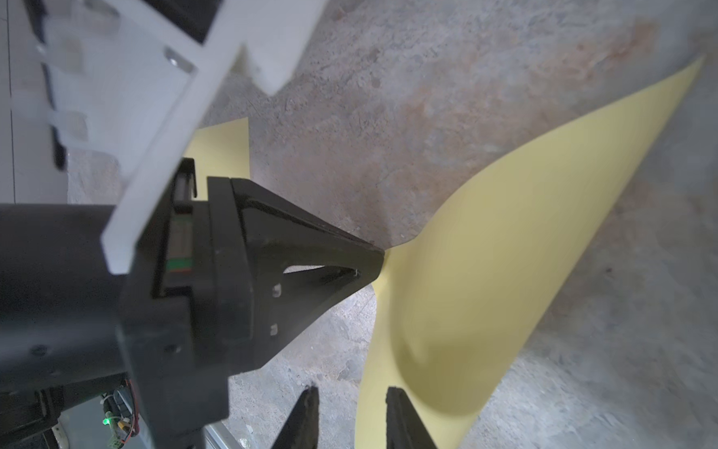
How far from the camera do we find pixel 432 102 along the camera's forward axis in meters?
0.142

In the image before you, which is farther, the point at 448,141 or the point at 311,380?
the point at 311,380

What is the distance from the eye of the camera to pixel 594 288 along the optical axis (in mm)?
111

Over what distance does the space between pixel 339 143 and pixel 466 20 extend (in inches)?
3.27

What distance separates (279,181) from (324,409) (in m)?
0.153

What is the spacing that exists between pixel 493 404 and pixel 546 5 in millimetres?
165

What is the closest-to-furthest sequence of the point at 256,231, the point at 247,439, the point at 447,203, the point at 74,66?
the point at 74,66 < the point at 256,231 < the point at 447,203 < the point at 247,439

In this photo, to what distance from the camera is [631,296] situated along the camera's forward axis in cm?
10.6

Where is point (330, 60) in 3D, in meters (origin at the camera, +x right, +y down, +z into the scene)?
(-0.018, -0.092, 0.171)

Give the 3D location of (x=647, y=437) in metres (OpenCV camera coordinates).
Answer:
(0.113, 0.077, 0.103)

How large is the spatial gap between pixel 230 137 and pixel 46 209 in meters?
0.139

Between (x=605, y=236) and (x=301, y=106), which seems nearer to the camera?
(x=605, y=236)

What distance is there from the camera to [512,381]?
0.412 feet

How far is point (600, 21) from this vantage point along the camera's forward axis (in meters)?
0.111

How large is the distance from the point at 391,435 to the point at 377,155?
0.406ft

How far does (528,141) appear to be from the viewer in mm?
122

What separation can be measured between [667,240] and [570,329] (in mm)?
45

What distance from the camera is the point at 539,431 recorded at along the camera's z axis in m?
0.120

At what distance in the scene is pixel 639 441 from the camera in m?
0.104

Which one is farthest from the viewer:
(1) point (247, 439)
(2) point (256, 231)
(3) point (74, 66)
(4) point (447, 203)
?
(1) point (247, 439)

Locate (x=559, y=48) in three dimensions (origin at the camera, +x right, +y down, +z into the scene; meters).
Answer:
(0.080, -0.065, 0.117)

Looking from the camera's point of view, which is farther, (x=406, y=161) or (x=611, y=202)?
(x=406, y=161)

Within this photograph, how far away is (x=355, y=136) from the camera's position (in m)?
0.164
